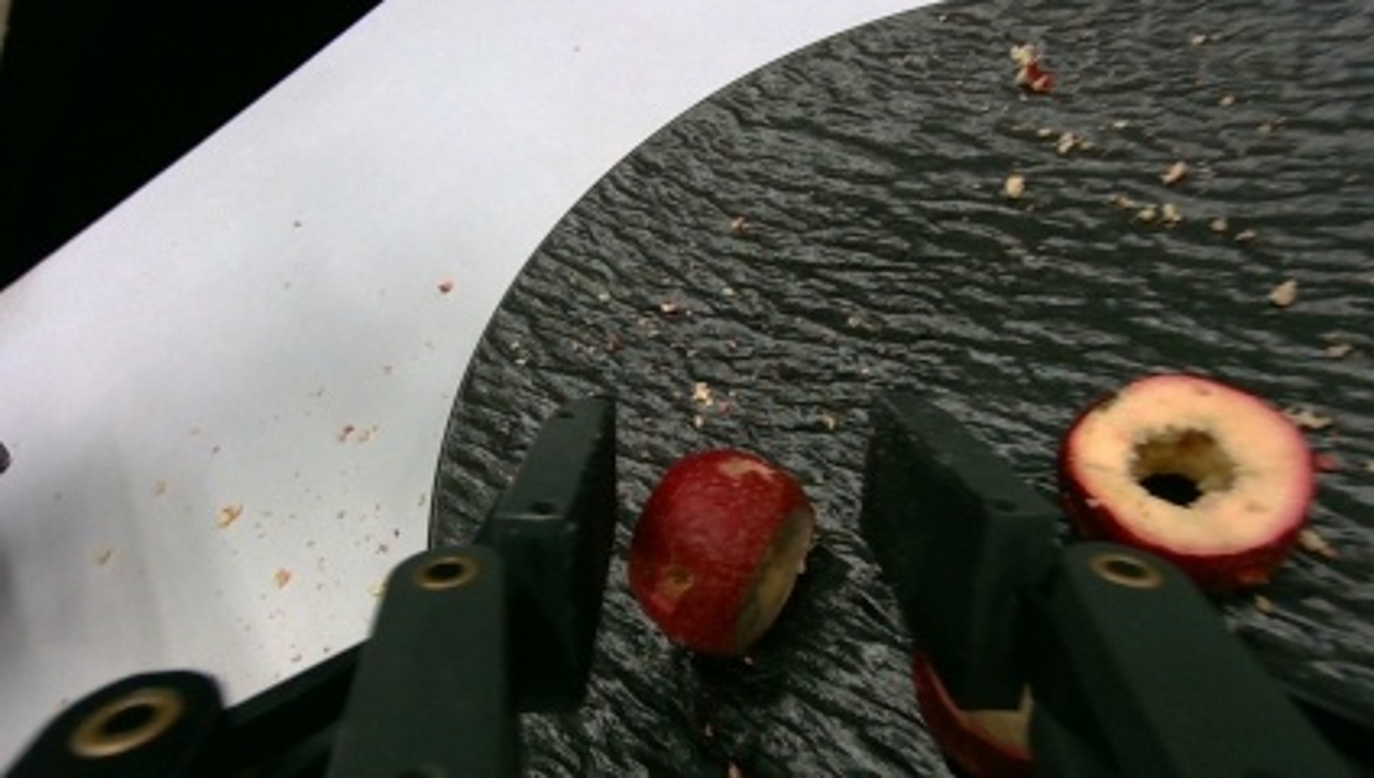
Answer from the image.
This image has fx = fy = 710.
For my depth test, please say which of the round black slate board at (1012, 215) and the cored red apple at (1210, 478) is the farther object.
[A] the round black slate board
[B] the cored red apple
[A]
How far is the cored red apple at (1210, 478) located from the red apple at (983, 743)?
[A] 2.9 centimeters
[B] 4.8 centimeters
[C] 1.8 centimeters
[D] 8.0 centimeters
[B]
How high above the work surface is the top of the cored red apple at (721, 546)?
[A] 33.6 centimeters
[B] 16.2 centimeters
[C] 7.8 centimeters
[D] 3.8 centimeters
[D]
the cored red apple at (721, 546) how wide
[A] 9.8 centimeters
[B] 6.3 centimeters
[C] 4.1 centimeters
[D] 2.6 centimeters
[D]
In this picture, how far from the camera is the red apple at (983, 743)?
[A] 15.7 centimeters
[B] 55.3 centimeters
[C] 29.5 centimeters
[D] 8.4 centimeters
[D]
